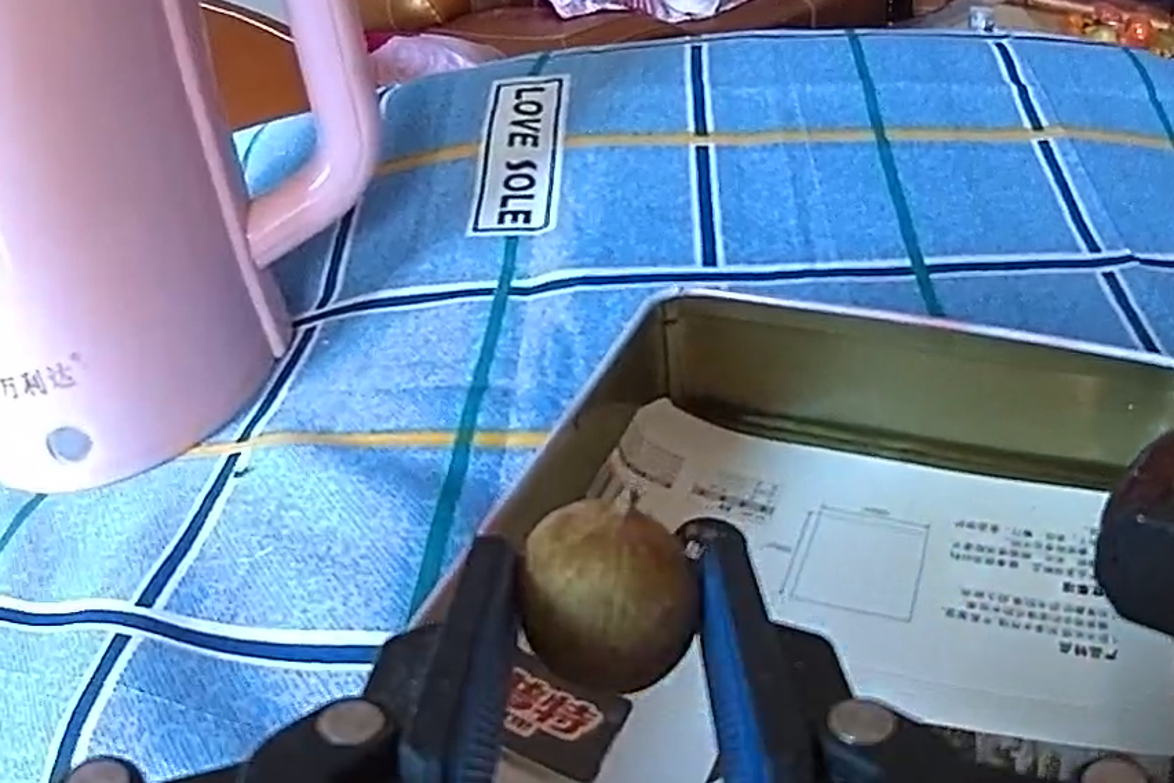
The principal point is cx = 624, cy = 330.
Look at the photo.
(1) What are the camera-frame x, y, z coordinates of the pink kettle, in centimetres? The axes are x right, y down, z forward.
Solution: (-16.0, -3.2, 22.1)
